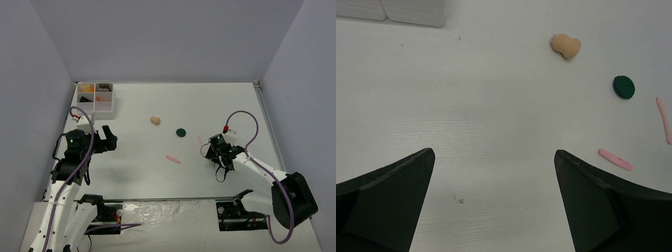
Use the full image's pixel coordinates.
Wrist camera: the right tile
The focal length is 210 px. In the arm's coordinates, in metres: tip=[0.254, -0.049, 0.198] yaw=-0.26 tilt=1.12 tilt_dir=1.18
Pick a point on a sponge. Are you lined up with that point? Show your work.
Sponge: at (566, 46)
Spot straight below the gripper: (468, 165)
Offset right in the picture ≈ 0.167 m
Offset up in the picture ≈ 0.218 m
Picture right, in the arm's axes = (cos(yaw), sin(yaw)) = (cos(-0.26), sin(-0.26)) = (0.966, -0.257)
Picture up, in the arm's axes = (-sin(yaw), cos(yaw)) = (0.257, 0.966)
Move = offset right * picture right + offset up * picture up = 0.167 * (0.966, -0.257) + 0.218 * (0.257, 0.966) = (0.217, 0.168) m
Target = tip + move = (0.254, -0.049) + (0.217, 0.168) = (0.471, 0.119) m
Distance to move = sqrt(0.217^2 + 0.168^2) = 0.274 m
Lined up (within 0.02 m)? 0.274 >= 0.02, so no
